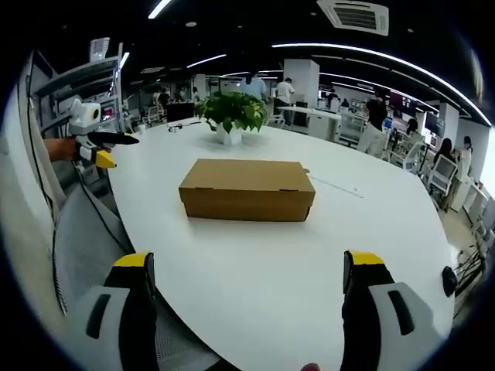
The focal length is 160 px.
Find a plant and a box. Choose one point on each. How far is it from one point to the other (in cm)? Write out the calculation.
Plant: at (241, 110), depth ≈ 74.5 cm
Box: at (230, 189), depth ≈ 33.1 cm
Difference across the image ≈ 37.1 cm
Depth difference = 74.5 - 33.1 = 41.4 cm
Total distance = √(difference across the image² + depth difference²) = √(37.1² + 41.4²) = 55.6 cm
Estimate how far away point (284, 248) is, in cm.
31.0
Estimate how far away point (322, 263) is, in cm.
27.0
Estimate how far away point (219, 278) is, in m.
0.251
